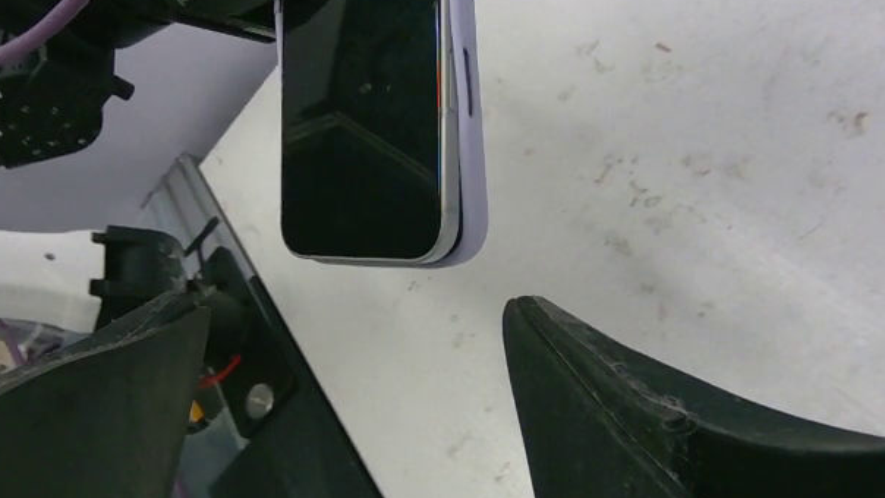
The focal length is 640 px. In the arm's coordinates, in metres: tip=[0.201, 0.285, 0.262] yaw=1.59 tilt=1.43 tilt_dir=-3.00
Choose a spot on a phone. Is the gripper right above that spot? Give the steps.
Phone: pixel (384, 208)
Going straight down, the gripper lands at: (671, 453)
Error right in the image ≈ -0.007 m
Error up in the image ≈ 0.039 m
Image right, in the arm's axes = (cos(yaw), sin(yaw)) = (cos(1.59), sin(1.59)) = (-0.019, 1.000)
Image up, in the arm's axes = (-sin(yaw), cos(yaw)) = (-1.000, -0.019)
Move = error right × image right + error up × image up = -0.007 × (-0.019, 1.000) + 0.039 × (-1.000, -0.019) = (-0.039, -0.008) m
New position = tip + move = (0.201, 0.285) + (-0.039, -0.008) = (0.162, 0.277) m
Length of the move = √((-0.039)² + (-0.008)²) = 0.040 m
Lined up (within 0.02 m)? 0.040 ≥ 0.02, so no
